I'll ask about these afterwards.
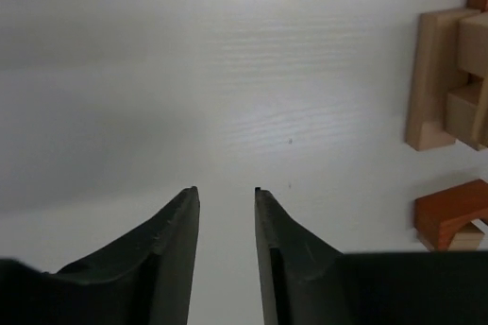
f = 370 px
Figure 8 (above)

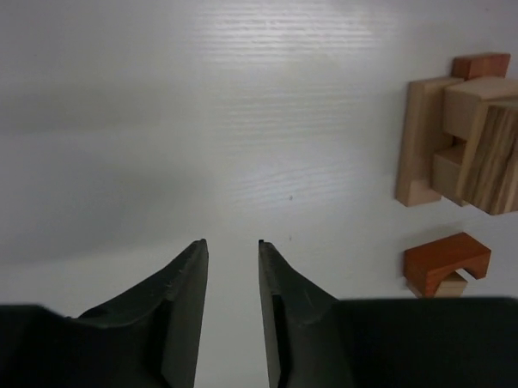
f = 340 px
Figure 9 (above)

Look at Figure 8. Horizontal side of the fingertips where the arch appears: right
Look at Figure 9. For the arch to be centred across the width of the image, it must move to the left.
